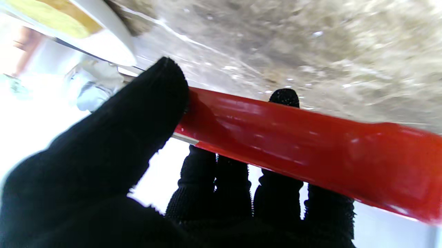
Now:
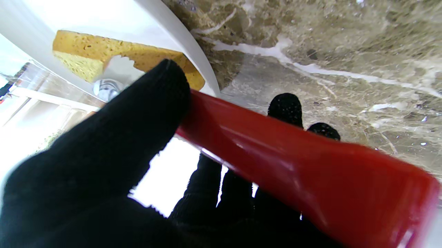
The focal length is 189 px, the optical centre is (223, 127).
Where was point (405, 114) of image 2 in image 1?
[243, 76]
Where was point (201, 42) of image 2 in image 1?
[114, 2]
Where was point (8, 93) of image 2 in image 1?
out of view
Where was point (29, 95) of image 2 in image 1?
out of view
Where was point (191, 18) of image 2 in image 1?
out of view
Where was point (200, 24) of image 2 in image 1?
out of view
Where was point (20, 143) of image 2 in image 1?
out of view
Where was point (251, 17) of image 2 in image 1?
out of view
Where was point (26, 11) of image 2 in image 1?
out of view
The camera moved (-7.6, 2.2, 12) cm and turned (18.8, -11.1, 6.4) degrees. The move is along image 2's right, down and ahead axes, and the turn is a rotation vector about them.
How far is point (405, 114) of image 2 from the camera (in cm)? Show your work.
Match in image 1: (243, 76)
Lens distortion: small
Corrected for the turn = (243, 76) rotated by (-18.8, 11.1, -6.4) degrees = (278, 135)
Parallax in x = 278 - 405 = -127 px
Pixels from centre = 278 - 223 = 55 px
Depth = (focal length * move right - pixels from centre * move ahead) / parallax = (189 * (-7.6) - 55 * 12) / (-127) = (-1436.4 - 660) / (-127) = -2096.4 / (-127) = 16.5 cm
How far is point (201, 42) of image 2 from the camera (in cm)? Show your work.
Match in image 1: (114, 2)
Lens distortion: small
Corrected for the turn = (114, 2) rotated by (-18.8, 11.1, -6.4) degrees = (161, 92)
Parallax in y = 92 - 42 = 50 px
Pixels from centre = 92 - 127 = -35 px
Depth = (focal length * move down - pixels from centre * move ahead) / parallax = (189 * 2.2 - (-35) * 12) / 50 = (415.8 - (-420)) / 50 = 835.8 / 50 = 16.7 cm
